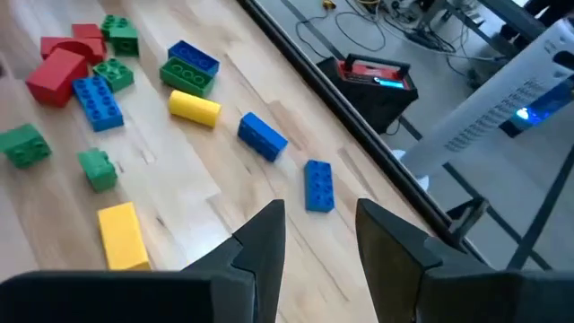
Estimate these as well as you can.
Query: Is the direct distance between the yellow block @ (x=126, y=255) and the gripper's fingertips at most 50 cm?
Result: Yes
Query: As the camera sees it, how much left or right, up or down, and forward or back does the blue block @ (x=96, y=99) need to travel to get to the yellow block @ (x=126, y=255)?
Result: Right: 8.0 cm, down: 15.3 cm, back: 8.0 cm
